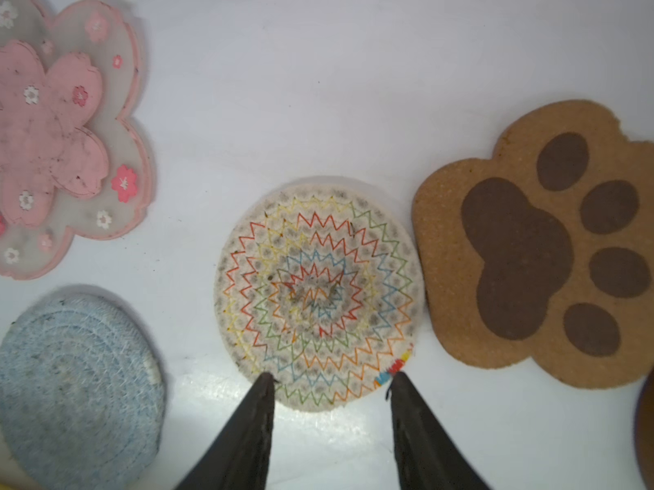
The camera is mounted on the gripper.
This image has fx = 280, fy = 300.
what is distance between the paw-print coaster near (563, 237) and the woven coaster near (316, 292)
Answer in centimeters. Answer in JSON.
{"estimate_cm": 11.2}
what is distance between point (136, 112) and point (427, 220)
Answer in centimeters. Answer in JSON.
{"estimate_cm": 16.1}
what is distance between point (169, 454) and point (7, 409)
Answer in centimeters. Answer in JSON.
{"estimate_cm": 10.0}
